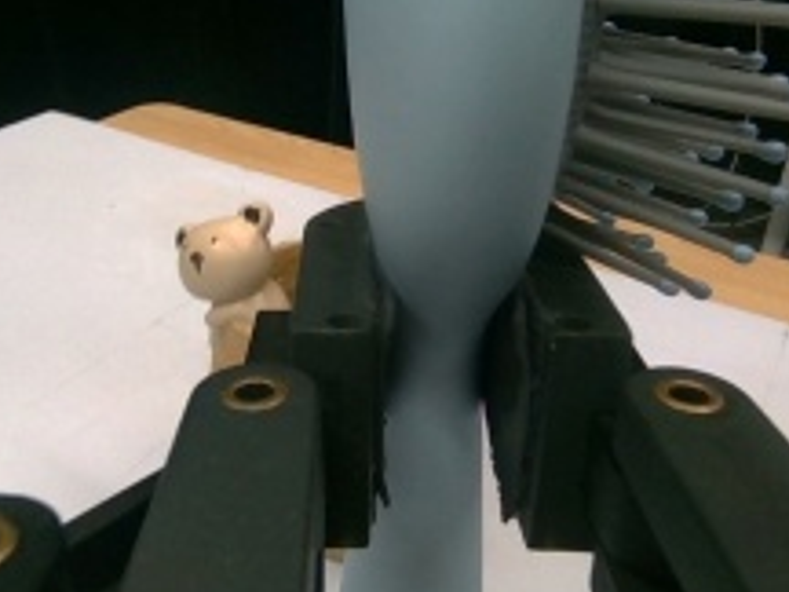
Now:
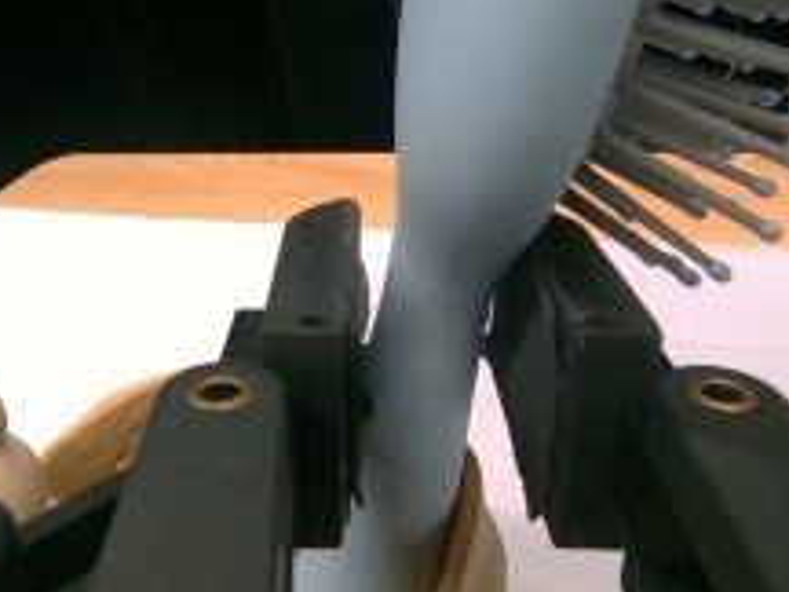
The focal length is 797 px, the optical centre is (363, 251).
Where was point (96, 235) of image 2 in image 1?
[199, 169]
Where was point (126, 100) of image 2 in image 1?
[185, 65]
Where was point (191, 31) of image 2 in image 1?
[260, 20]
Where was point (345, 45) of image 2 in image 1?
hidden
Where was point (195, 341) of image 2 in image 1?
hidden
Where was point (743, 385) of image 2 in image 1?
on the gripper
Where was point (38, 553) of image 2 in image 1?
on the gripper
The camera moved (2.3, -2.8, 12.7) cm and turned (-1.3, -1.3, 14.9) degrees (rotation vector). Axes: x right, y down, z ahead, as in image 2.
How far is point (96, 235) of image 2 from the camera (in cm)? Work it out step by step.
Same point in image 1: (199, 169)
Lens distortion: small
Corrected for the turn = (199, 169) rotated by (1.3, 1.3, -14.9) degrees = (199, 194)
Shift in x = 199 − 96 = 103 px
Pixels from centre = 199 − 363 = -164 px
Depth = (focal length × move right − pixels from centre × move ahead) / shift = (797 × 2.3 − (-164) × 12.7) / 103 = (1833.1 − (-2082.8)) / 103 = 3915.9 / 103 = 38.0 cm
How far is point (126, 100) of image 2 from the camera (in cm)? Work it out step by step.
Same point in image 1: (185, 65)
Lens distortion: small
Corrected for the turn = (185, 65) rotated by (1.3, 1.3, -14.9) degrees = (159, 97)
Shift in x = 159 − 126 = 33 px
Pixels from centre = 159 − 363 = -204 px
Depth = (focal length × move right − pixels from centre × move ahead) / shift = (797 × 2.3 − (-204) × 12.7) / 33 = (1833.1 − (-2590.8)) / 33 = 4423.9 / 33 = 134.1 cm
